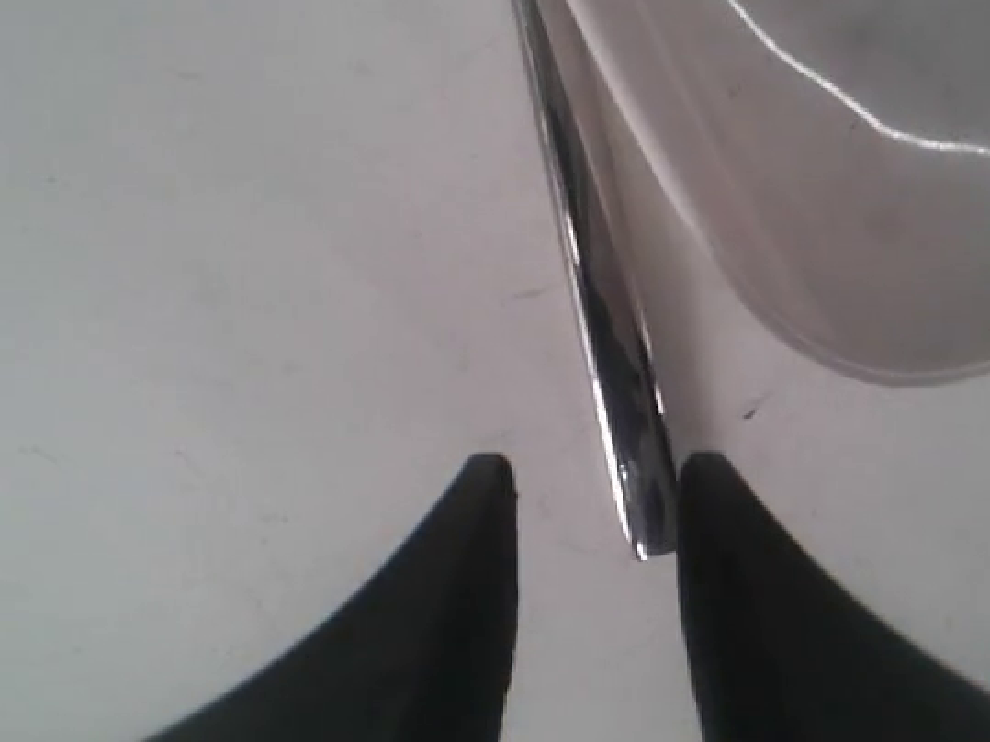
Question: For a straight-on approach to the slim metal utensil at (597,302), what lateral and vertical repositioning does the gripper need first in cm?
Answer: Right 0.0 centimeters, up 1.6 centimeters

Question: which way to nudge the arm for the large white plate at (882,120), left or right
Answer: Right

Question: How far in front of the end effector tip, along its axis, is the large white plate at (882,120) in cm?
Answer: 5.0 centimeters

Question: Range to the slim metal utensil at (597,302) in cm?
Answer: 14.8 centimeters

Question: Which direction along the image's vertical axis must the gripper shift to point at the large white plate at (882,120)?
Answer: Up

